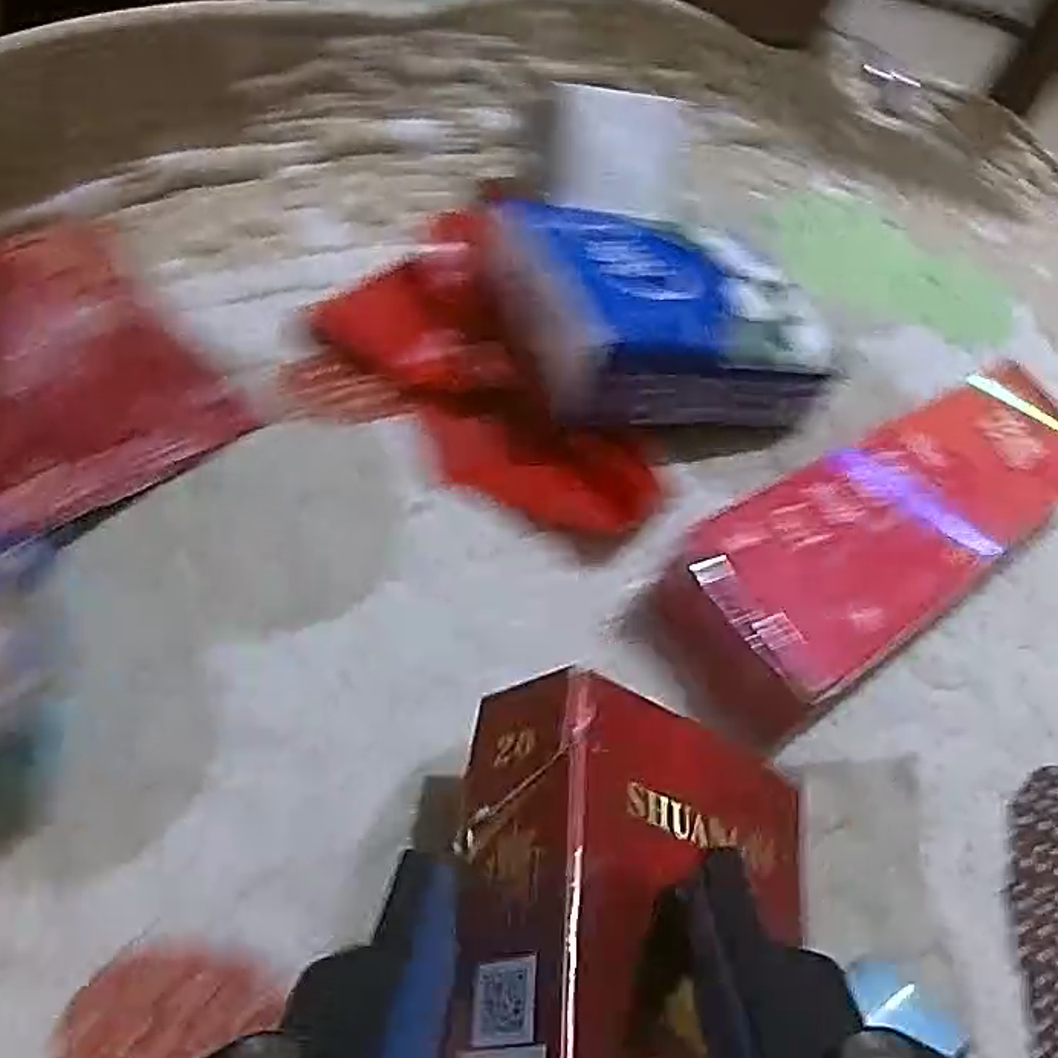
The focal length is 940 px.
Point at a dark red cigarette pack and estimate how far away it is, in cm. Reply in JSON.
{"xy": [626, 811], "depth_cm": 12.7}
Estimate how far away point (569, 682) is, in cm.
13.3
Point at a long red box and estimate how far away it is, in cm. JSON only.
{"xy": [870, 535], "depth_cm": 18.6}
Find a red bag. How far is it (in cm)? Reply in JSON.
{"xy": [75, 367], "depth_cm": 15.9}
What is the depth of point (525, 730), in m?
0.134
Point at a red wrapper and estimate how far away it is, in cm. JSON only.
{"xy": [519, 428], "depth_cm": 19.6}
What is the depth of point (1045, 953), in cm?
17.9
